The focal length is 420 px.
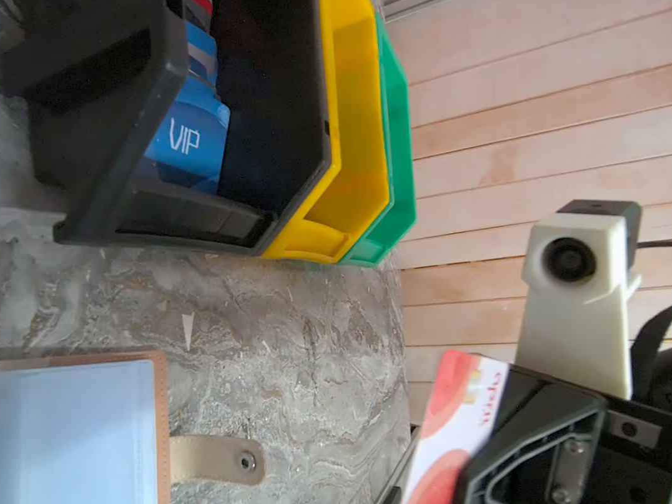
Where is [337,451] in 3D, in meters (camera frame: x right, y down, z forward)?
(0.000, 0.186, 0.399)

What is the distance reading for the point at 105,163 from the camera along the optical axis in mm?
126

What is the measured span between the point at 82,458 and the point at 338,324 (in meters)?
0.31

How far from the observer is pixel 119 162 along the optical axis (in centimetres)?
12.7

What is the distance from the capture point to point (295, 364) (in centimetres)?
33.5

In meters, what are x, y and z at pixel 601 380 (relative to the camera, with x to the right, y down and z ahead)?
(0.119, 0.056, 0.197)

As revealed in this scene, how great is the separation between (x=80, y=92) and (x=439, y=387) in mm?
155

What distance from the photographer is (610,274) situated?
18.7 cm

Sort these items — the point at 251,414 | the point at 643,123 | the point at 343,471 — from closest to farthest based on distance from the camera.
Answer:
the point at 251,414
the point at 343,471
the point at 643,123

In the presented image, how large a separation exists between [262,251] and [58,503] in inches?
5.76

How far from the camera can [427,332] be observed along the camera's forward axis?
79.8cm

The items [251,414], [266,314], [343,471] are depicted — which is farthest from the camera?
[343,471]

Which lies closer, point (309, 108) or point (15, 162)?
point (15, 162)

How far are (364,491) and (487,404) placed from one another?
0.36 metres

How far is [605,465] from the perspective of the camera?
19.1 centimetres

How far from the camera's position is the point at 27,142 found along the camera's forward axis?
15.3cm

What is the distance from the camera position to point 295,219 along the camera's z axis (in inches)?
9.49

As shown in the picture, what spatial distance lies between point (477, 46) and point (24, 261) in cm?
81.0

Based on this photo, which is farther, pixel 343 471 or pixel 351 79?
pixel 343 471

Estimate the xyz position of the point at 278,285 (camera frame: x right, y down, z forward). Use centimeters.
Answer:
(-4.6, 2.6, 32.2)

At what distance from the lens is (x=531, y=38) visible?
768mm

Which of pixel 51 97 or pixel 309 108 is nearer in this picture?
pixel 51 97

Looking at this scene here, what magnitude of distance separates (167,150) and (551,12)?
2.498 feet
